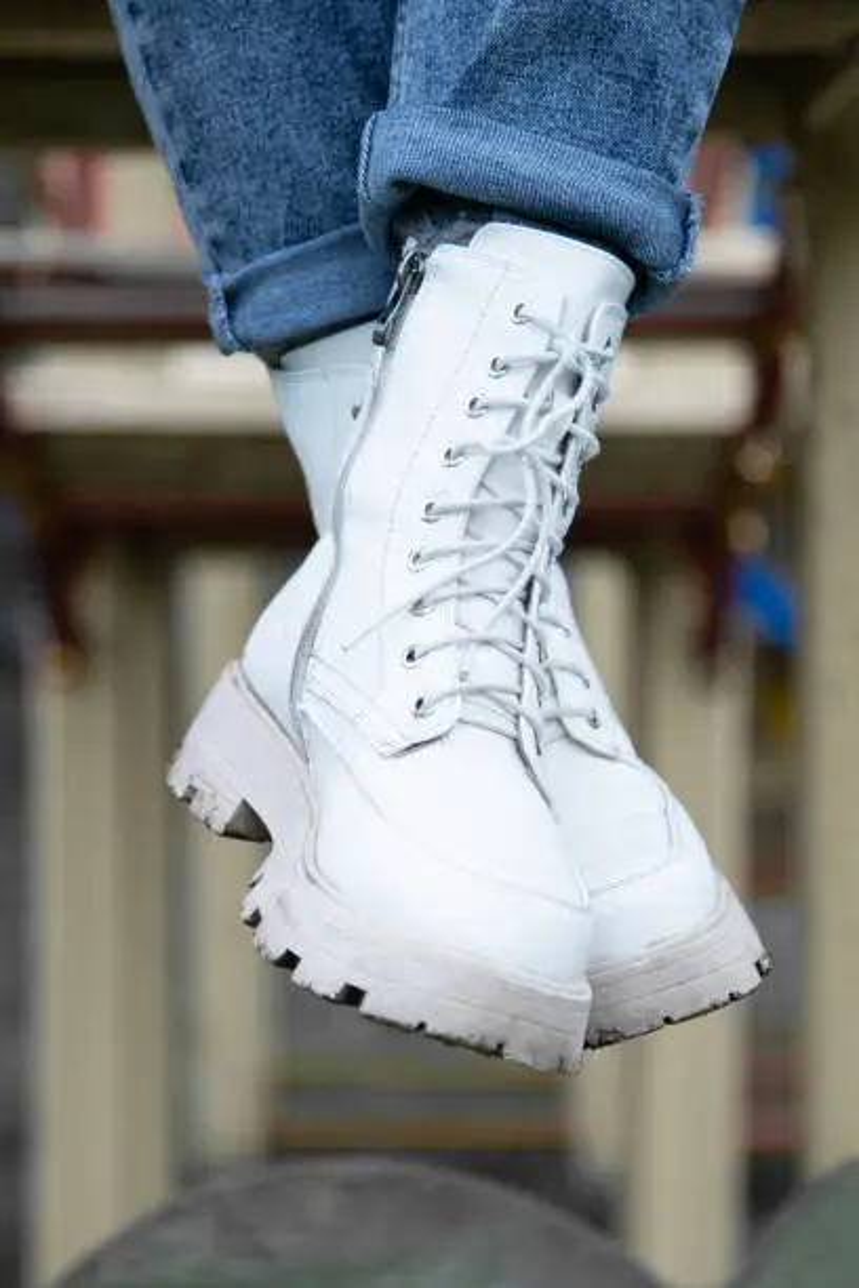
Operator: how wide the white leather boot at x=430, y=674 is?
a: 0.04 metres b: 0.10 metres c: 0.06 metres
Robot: b
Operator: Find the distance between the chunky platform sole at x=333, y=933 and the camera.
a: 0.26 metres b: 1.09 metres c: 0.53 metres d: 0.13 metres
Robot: b
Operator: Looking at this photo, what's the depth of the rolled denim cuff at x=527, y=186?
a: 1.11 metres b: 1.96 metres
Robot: a
